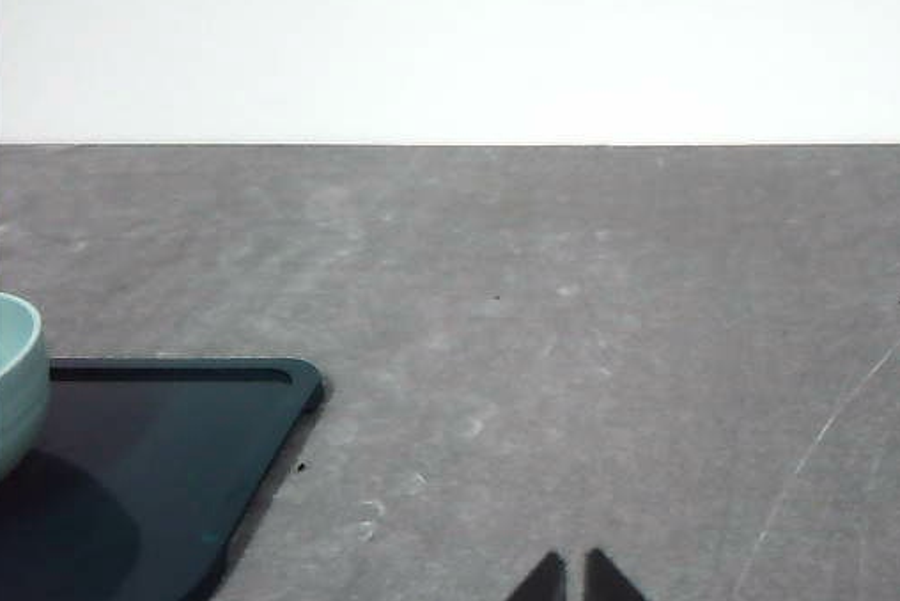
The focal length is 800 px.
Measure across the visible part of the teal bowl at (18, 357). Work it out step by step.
True size ~ 6.7 cm
Opposite edges: (19, 298), (19, 461)
Size in the image = 461 - 298 = 163 px
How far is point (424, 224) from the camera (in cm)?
54.5
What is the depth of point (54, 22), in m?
0.667
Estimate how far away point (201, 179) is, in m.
0.629
